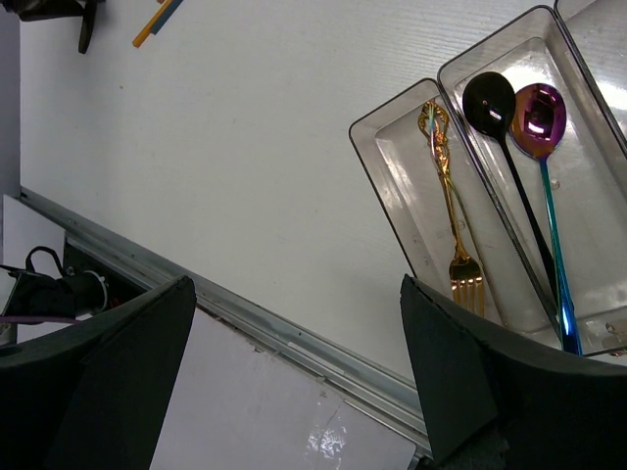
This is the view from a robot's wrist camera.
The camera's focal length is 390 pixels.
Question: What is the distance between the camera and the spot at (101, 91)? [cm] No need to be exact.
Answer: 54 cm

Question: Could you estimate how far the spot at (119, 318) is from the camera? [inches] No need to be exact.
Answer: 4 in

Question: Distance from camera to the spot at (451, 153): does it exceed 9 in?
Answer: yes

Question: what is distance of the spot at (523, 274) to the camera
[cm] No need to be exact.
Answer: 33 cm

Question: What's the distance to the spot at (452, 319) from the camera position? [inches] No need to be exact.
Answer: 4 in

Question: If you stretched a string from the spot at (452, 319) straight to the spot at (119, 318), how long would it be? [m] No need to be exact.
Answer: 0.08 m

